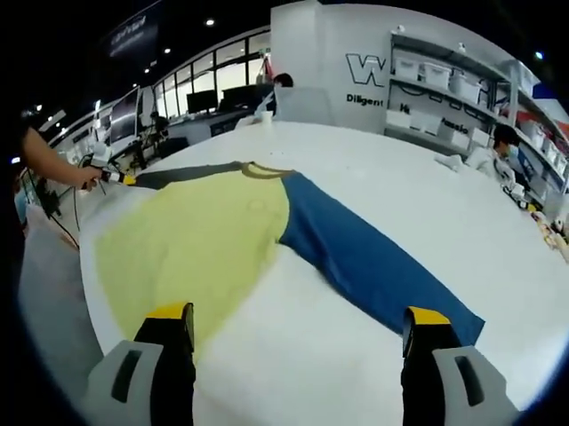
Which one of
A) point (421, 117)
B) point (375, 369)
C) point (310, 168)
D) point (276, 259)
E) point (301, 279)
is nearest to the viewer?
point (375, 369)

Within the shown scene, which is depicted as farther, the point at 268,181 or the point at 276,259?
the point at 268,181

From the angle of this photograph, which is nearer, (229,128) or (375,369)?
(375,369)

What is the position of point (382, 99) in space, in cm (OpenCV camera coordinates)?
(114.6, -159.5, 186.9)

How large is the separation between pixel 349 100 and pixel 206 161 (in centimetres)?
237.3

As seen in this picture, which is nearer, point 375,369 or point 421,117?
point 375,369

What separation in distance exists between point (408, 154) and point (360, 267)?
0.62 meters

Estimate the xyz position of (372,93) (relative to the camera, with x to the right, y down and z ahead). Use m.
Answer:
(1.014, -1.688, 1.888)

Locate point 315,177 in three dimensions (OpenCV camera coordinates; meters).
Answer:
(0.046, -0.100, 0.407)

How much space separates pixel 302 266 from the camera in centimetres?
22.2

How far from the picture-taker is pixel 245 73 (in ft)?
9.31

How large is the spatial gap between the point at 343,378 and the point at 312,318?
2.78 inches

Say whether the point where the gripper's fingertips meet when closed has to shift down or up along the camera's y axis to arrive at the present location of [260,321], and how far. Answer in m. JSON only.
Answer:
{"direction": "down", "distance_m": 0.043}

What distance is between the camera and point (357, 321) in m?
0.16

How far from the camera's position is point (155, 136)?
133.50 inches

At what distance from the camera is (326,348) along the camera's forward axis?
0.14m

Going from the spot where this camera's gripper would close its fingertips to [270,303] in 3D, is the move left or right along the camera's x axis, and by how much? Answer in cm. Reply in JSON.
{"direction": "left", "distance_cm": 3.6}

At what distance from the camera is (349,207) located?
31.6 centimetres

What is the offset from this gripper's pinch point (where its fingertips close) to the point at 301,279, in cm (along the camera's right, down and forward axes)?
(-0.3, 1.0, 8.0)

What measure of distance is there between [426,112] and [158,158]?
16.349 ft

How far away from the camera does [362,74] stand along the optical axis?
1790 millimetres

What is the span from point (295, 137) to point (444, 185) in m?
0.57

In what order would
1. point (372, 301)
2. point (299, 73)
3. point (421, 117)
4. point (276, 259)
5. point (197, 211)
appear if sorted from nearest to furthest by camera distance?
1. point (372, 301)
2. point (276, 259)
3. point (197, 211)
4. point (421, 117)
5. point (299, 73)

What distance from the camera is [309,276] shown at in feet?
0.69

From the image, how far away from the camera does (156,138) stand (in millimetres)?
3435

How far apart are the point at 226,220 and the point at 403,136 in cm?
247.0

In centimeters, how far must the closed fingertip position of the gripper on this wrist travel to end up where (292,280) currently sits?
8.0
